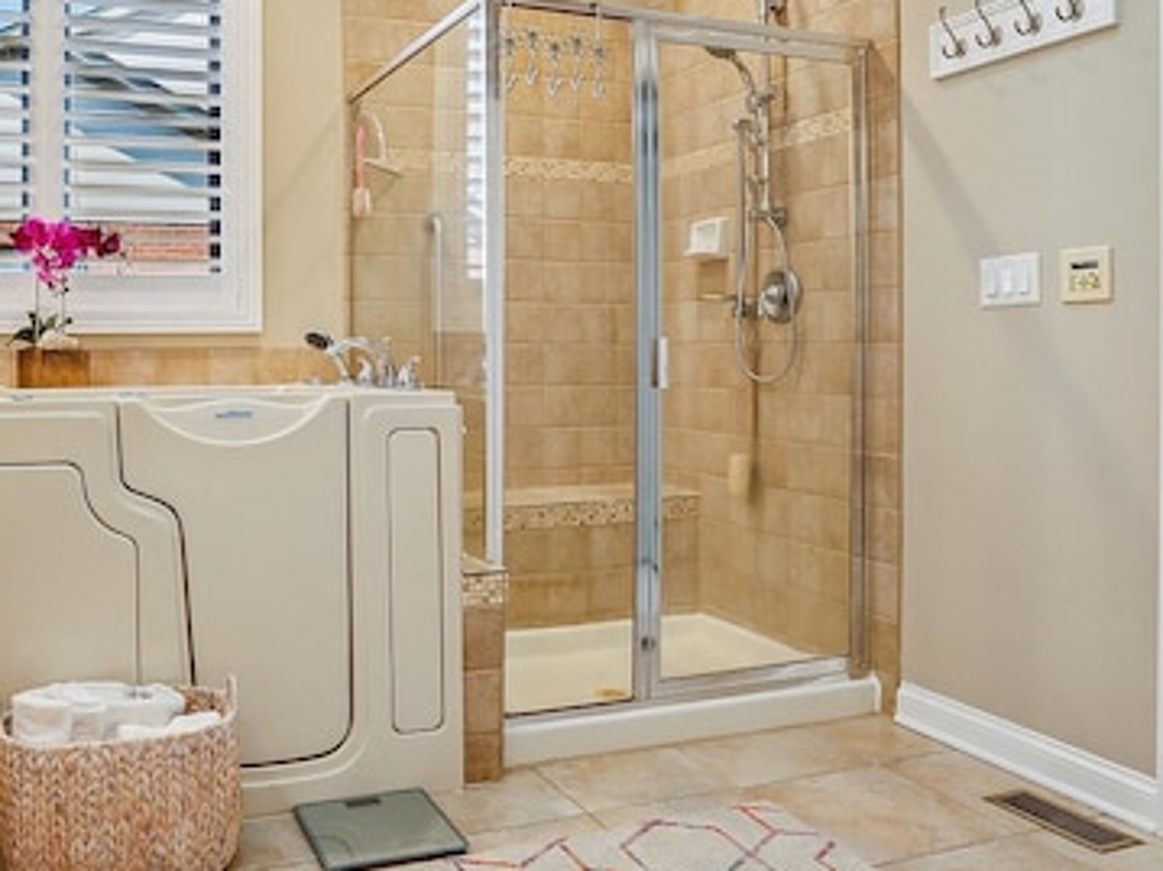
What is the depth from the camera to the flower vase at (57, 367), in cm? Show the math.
Edge pixels: (13, 366), (90, 366)
Real size parallel to the image plane ≈ 22.2 cm
Size in pixels = 90 − 13 = 77 px
Focal length ≈ 1120 px
Distance from the camera = focal length × real size / size in pixels = 1120 × 22.2 / 77 = 322.9 cm
